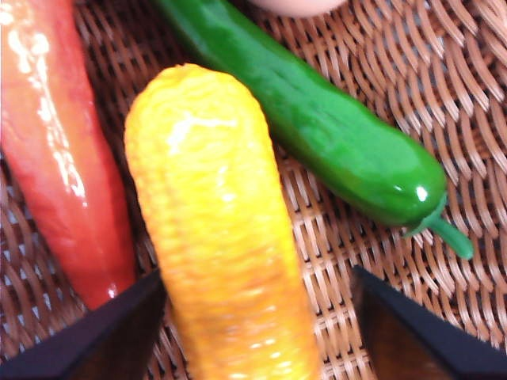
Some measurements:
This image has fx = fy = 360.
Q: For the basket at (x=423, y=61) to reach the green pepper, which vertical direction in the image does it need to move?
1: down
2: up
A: 1: down
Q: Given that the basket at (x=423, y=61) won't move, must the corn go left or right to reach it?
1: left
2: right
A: 2: right
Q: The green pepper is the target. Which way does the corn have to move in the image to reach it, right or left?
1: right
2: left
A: 1: right
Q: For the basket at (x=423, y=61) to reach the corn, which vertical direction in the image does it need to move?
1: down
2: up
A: 1: down
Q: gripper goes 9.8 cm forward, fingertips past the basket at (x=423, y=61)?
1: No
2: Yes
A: 2: Yes
